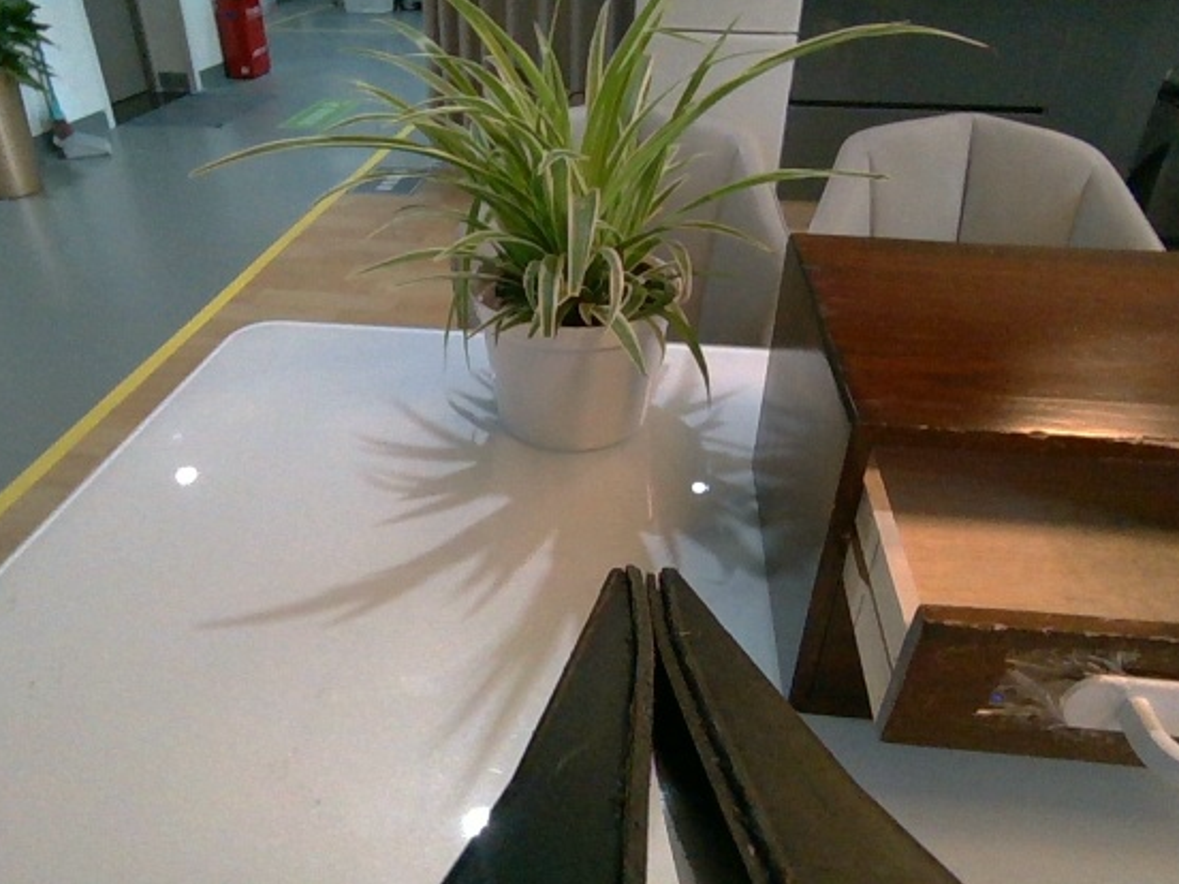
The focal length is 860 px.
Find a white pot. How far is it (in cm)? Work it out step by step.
Position in the image: (573, 391)
Edges: (495, 390), (649, 385)
Size in pixels = sqrt((649 - 495)^2 + (390 - 385)^2) = 154 px
Actual size ≈ 13.1 cm
Distance from the camera = focal length * actual size / size in pixels = 860 * 13.1 / 154 = 73.2 cm
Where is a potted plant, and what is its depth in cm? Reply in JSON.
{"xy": [541, 278], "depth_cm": 58.3}
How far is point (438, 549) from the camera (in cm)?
63.3
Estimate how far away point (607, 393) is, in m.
0.704
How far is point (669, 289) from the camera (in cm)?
66.5
